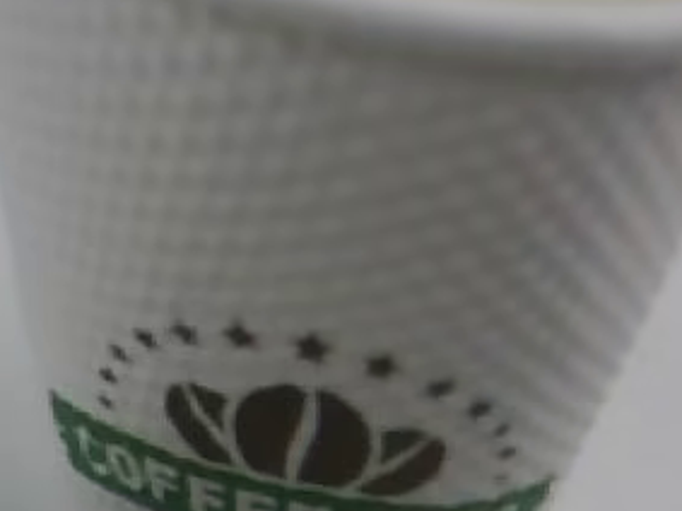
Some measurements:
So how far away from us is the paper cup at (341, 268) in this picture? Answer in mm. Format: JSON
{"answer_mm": 91}
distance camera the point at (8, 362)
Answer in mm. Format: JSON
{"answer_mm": 223}
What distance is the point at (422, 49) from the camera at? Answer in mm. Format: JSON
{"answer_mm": 78}
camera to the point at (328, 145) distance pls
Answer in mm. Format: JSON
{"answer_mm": 83}
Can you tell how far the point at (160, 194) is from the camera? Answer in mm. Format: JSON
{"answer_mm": 92}
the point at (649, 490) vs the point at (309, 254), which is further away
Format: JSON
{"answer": "point at (649, 490)"}
